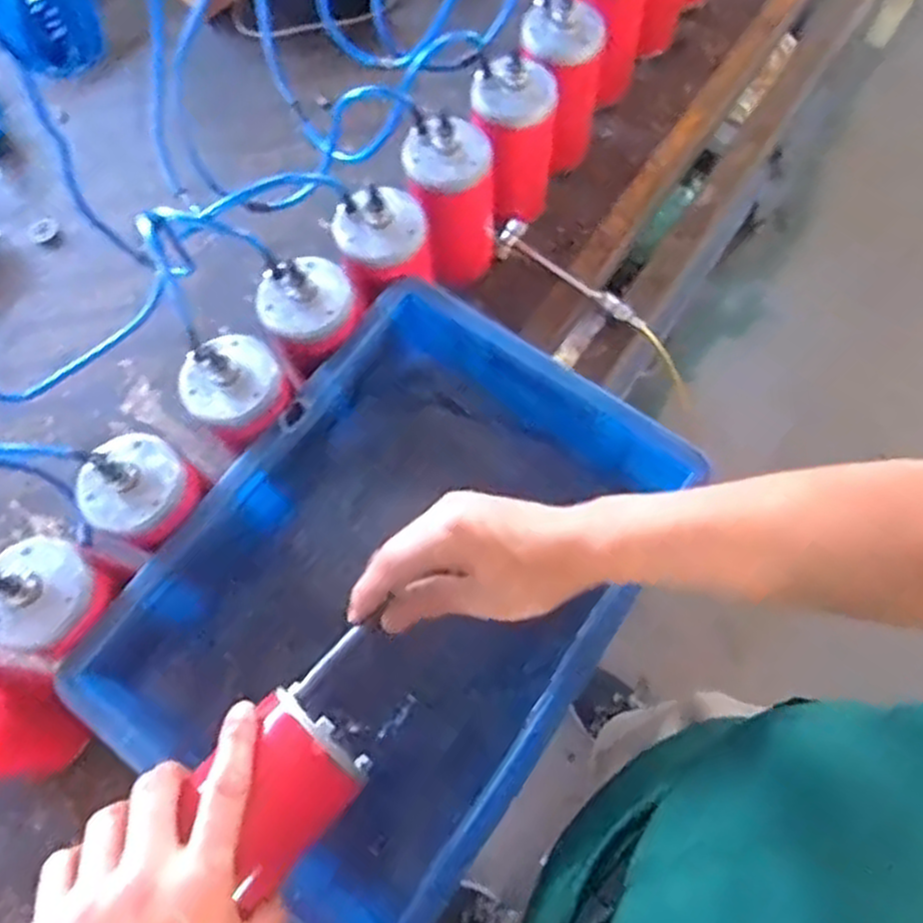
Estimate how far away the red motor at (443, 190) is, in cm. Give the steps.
Edge pixels: (434, 115), (477, 281)
Real span ≈ 15.7 cm
Span in pixels = √((477 − 434)² + (281 − 115)²) = 171 px
Focal length ≈ 780 px
Distance from the camera = focal length × real span / span in pixels = 780 × 15.7 / 171 = 71.6 cm
